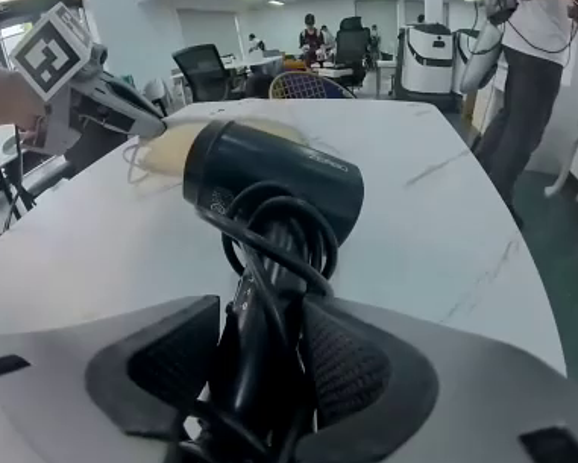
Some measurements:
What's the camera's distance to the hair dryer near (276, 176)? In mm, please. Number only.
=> 131
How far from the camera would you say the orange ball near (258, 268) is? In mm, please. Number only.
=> Orange ball not visible
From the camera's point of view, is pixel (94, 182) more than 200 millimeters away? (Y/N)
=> Y
